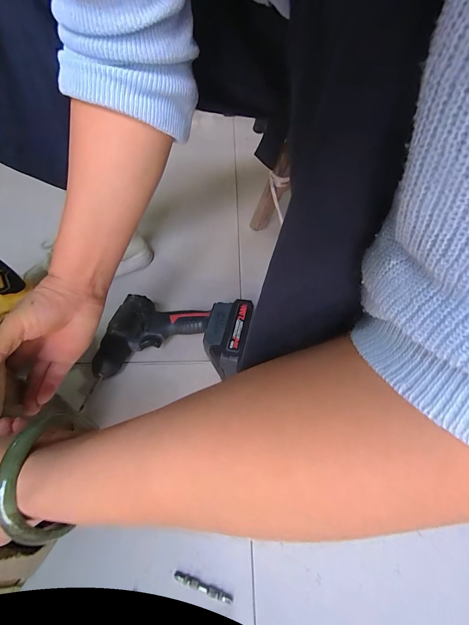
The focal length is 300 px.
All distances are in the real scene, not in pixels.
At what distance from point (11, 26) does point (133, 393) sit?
0.459 meters

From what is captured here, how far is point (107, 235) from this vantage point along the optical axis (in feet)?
0.937

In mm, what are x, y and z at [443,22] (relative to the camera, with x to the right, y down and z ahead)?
(39, -55, 56)

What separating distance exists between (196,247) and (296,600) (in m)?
0.603

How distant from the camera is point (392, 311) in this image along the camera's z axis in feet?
0.288

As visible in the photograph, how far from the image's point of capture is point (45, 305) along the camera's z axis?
28.0 cm

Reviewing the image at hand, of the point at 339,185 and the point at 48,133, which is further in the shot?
the point at 48,133

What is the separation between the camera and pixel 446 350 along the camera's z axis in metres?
0.075

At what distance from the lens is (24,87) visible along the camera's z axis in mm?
359

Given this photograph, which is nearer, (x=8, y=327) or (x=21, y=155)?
(x=8, y=327)

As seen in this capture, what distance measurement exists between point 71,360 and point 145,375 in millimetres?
151

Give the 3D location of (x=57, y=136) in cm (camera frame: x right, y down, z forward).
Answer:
(-23.4, -23.3, 39.1)

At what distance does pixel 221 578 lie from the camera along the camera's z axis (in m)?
0.303

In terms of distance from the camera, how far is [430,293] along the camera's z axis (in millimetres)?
77

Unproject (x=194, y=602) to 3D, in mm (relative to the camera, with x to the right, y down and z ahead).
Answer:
(-39, 285, 290)

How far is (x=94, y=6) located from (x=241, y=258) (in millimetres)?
455

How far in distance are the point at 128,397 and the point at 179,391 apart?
0.251 ft

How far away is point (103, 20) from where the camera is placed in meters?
0.203

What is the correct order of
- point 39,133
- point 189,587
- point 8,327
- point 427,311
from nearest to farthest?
point 427,311 → point 8,327 → point 189,587 → point 39,133

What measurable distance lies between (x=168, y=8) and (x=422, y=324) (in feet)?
0.913

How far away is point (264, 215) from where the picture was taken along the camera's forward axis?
64.3 centimetres

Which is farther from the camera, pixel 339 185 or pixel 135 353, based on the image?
pixel 135 353

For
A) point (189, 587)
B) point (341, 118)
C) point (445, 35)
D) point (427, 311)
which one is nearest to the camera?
point (445, 35)
